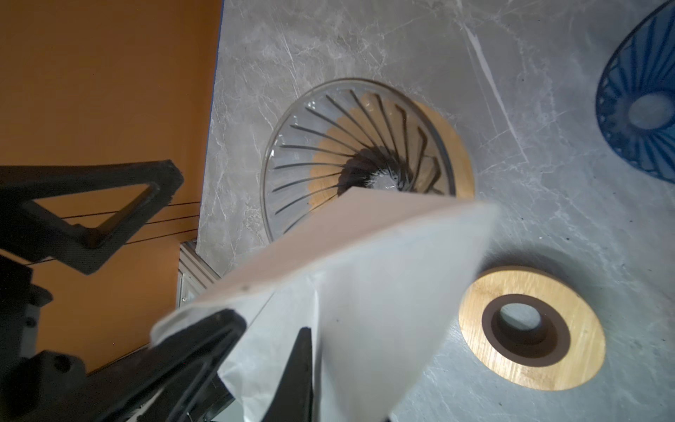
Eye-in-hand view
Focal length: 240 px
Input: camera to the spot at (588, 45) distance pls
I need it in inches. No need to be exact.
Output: 7 in.
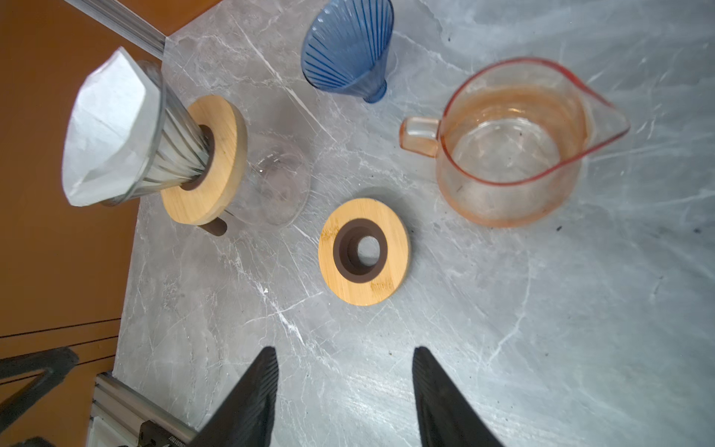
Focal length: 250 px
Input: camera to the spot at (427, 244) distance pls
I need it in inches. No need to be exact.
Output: 10 in.
